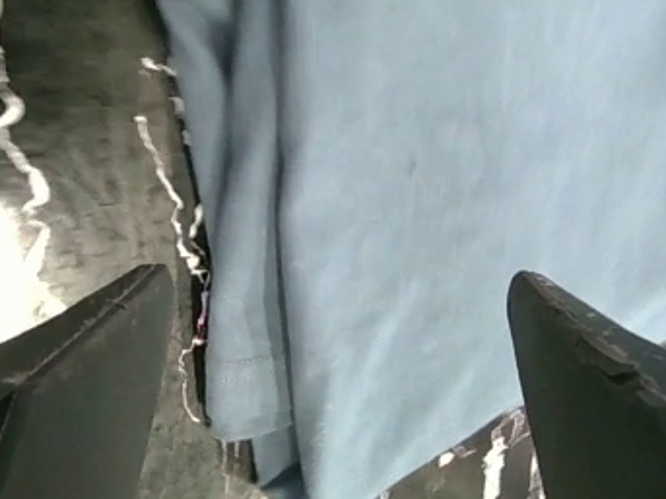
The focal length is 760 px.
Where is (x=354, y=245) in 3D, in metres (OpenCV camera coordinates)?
(0.007, -0.002, 0.244)

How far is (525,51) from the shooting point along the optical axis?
0.263 m

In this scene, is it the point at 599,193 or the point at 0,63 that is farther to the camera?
the point at 599,193

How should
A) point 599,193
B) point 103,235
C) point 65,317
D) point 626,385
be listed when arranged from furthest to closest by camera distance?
point 599,193 > point 103,235 > point 65,317 > point 626,385

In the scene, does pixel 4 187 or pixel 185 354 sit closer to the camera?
pixel 4 187

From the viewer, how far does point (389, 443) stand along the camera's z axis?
0.287 metres

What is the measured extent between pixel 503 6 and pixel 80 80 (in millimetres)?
138

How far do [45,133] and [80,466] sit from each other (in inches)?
4.96

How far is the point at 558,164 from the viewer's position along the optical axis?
29.1 cm

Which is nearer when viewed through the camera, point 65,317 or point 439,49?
point 65,317

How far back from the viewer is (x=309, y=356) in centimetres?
25.2

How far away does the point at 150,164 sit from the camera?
226 millimetres

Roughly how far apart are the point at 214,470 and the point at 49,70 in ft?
0.491

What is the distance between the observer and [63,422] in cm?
9.7

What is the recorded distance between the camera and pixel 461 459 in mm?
362

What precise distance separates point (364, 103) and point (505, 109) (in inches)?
2.58

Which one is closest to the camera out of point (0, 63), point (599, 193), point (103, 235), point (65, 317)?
point (65, 317)

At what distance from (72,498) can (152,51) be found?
146 millimetres

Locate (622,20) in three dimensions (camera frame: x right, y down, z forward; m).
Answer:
(0.115, -0.091, 0.291)

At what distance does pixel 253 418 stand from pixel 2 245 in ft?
0.336

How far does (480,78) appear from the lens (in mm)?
252

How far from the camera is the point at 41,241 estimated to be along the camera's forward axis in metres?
0.214

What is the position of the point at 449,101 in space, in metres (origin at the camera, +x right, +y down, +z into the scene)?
(0.039, -0.049, 0.247)
